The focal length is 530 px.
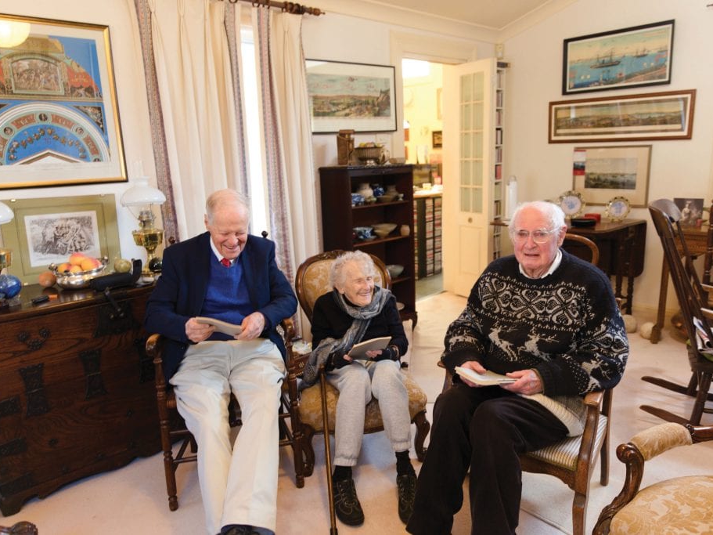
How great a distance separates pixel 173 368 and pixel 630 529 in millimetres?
1756

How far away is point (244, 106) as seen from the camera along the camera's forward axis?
3244mm

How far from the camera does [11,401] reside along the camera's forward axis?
218 cm

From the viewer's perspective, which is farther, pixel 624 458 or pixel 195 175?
pixel 195 175

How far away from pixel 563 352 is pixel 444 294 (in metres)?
3.34

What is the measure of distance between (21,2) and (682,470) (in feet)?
12.1

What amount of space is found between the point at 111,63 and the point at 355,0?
1839mm

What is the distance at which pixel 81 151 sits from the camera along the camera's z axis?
271 cm

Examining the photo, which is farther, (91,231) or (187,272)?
(91,231)

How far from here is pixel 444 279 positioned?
212 inches

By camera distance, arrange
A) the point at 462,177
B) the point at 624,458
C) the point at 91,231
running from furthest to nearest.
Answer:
1. the point at 462,177
2. the point at 91,231
3. the point at 624,458

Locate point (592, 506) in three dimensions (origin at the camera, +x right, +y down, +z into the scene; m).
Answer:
(0.94, 0.95, 2.08)

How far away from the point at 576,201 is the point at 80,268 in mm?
3754

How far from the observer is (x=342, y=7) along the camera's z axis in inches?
147

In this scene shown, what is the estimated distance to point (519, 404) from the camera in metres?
1.78

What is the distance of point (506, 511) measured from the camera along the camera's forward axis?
1.65 metres

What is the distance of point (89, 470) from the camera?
244 cm

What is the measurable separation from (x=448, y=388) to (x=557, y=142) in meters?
3.43

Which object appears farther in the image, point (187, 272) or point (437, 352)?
point (437, 352)

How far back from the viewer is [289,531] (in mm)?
2034

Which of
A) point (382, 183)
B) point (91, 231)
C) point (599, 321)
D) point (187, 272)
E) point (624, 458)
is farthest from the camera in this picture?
point (382, 183)

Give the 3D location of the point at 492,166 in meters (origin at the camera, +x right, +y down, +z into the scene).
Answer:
(1.23, -0.91, 4.72)

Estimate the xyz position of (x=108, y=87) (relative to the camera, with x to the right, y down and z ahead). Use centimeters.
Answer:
(-128, -93, 275)
